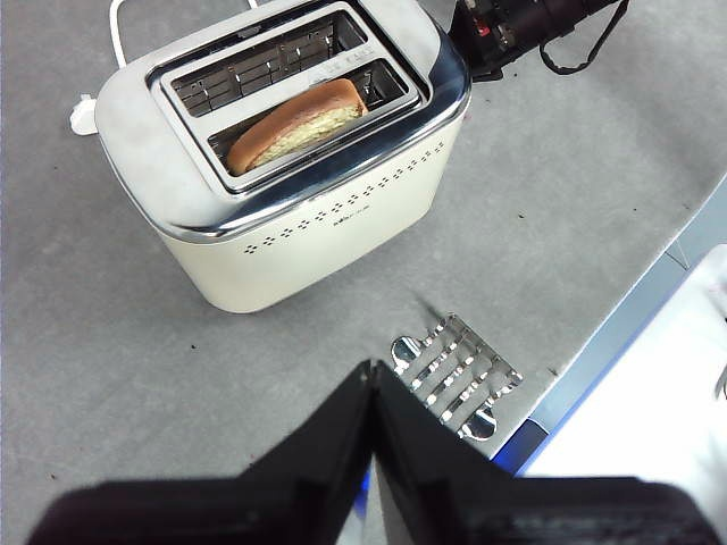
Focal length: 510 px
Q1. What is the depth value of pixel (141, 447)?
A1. That's 0.430 metres.

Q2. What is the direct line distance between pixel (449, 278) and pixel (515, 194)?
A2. The distance is about 0.122 metres.

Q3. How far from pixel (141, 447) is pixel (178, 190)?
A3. Straight line: 0.239 metres.

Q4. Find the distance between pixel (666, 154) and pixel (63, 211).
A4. ~0.634 metres

